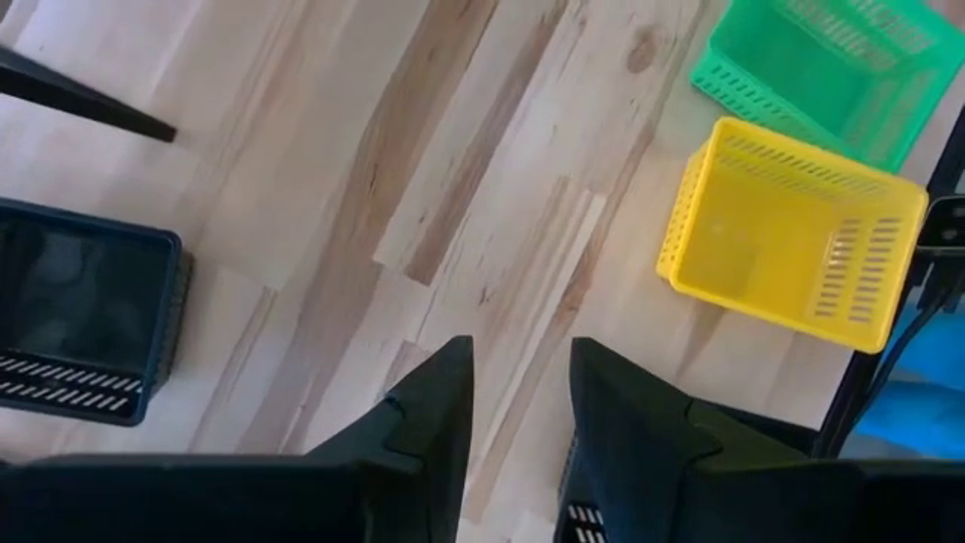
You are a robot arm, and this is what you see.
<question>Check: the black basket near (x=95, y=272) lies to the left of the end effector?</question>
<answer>Yes.</answer>
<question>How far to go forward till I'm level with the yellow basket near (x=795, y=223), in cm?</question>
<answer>Approx. 26.5 cm.</answer>
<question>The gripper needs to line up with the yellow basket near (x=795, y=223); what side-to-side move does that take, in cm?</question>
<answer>Right by 22.4 cm.</answer>
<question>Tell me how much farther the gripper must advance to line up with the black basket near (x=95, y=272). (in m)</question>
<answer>Approx. 0.204 m.</answer>
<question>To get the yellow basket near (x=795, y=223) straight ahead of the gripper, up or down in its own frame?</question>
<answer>Down.</answer>
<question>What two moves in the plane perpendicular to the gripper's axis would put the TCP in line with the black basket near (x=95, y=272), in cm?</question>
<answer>Left by 27.0 cm; down by 5.2 cm.</answer>
